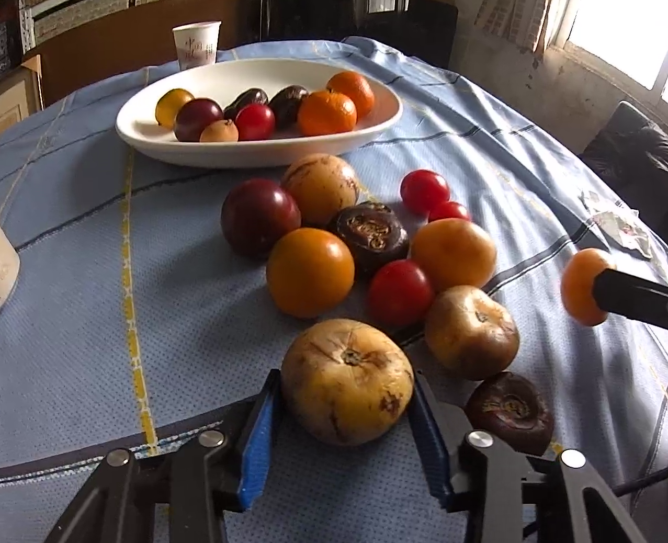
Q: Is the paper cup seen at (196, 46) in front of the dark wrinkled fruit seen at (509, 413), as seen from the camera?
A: No
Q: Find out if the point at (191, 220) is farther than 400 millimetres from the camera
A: No
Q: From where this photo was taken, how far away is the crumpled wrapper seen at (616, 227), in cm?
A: It's 23.6 centimetres away.
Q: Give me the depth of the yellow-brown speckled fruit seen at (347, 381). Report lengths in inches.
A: 3.7 inches or so.
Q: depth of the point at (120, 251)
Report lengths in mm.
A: 159 millimetres.
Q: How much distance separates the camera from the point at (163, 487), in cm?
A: Estimated at 5.8 centimetres.
